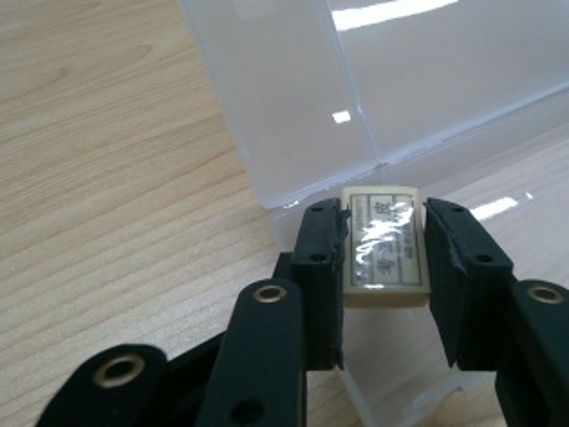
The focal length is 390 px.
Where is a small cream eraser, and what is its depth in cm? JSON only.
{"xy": [385, 281], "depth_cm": 8.9}
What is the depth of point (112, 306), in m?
0.130
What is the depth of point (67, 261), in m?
0.139
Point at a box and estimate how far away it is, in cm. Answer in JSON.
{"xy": [531, 105], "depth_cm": 15.9}
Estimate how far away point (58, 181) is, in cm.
16.0
